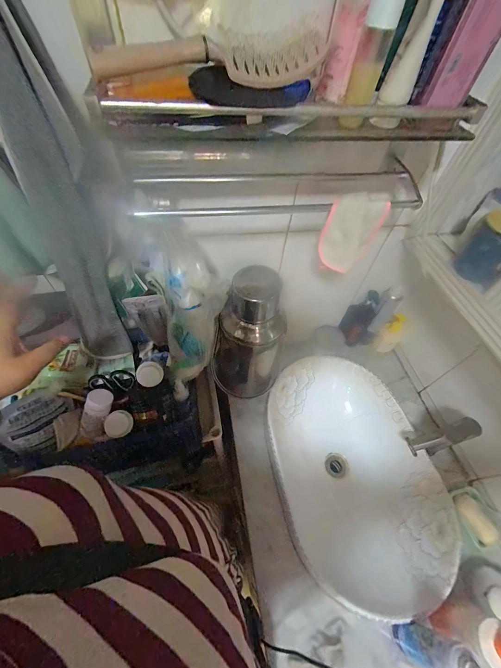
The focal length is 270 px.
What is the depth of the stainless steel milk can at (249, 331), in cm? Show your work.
Edges: (262, 265), (240, 398)
Actual span ≈ 31.8 cm
Span in pixels = √((262 − 240)² + (398 − 265)²) = 135 px
Distance = focal length × actual span ÷ span in pixels = 270 × 31.8 ÷ 135 = 63.6 cm
